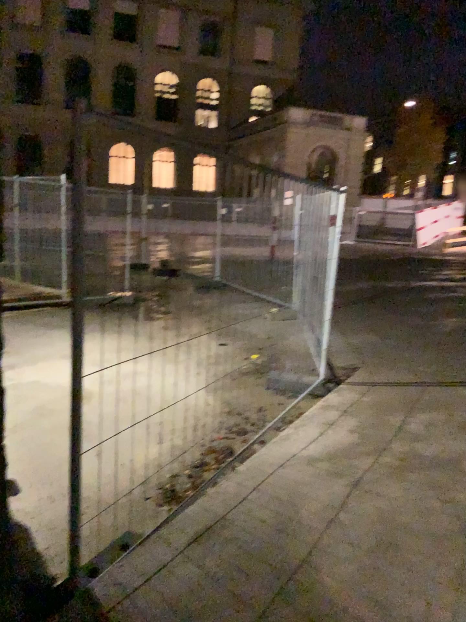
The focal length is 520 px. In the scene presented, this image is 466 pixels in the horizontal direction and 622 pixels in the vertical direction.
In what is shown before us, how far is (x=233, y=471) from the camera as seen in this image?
3051 mm

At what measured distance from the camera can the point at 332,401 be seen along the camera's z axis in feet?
15.1

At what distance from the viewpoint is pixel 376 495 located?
286 centimetres

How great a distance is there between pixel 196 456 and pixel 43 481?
941 mm

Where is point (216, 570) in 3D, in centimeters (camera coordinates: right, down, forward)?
(-6, 107, 207)

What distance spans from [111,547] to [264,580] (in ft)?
2.32

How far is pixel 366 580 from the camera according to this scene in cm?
212

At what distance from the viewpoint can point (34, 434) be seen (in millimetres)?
3721

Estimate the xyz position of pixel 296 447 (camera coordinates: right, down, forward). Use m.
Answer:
(0.43, 0.96, 3.47)

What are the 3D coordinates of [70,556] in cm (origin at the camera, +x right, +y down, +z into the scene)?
(-62, 97, 199)

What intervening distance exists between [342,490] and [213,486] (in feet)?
2.35

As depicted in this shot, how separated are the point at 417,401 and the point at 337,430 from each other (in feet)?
4.10

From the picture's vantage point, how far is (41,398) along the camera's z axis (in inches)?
171

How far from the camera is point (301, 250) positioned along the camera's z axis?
4.13m

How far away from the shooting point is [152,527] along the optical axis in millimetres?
2412

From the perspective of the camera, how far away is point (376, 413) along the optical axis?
4.32 metres

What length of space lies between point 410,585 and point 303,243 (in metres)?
2.62
